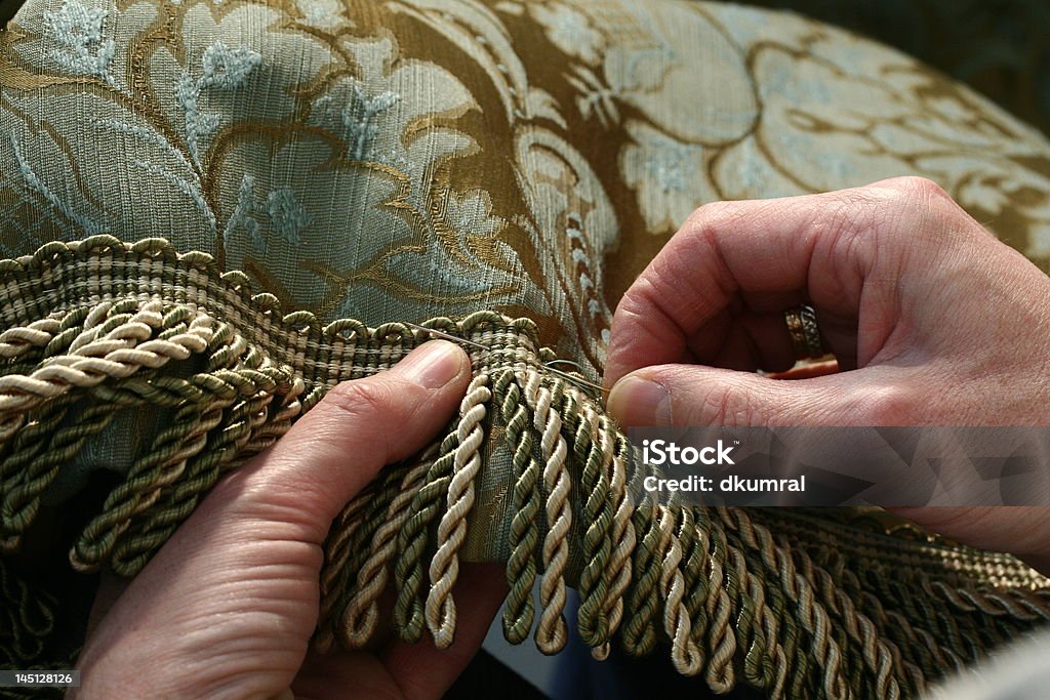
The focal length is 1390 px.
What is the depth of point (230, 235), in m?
0.366
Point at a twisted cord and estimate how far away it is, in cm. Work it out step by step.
Position in the image: (555, 516)
Opposite edges: (535, 373), (557, 652)
Apparent size = √((557 − 535)² + (652 − 373)²) = 280 px
Real size ≈ 6.8 cm
Depth = focal length × real size ÷ apparent size = 1390 × 6.8 ÷ 280 = 33.8 cm
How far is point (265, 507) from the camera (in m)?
0.327
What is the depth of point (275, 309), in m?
0.367
